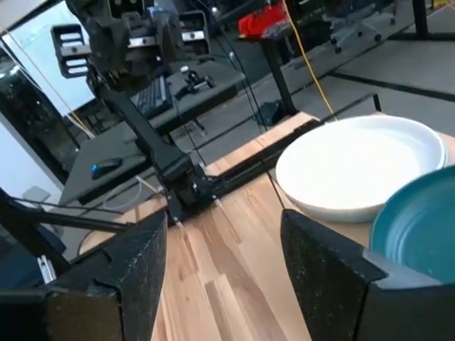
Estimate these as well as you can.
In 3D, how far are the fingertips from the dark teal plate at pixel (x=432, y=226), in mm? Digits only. 276
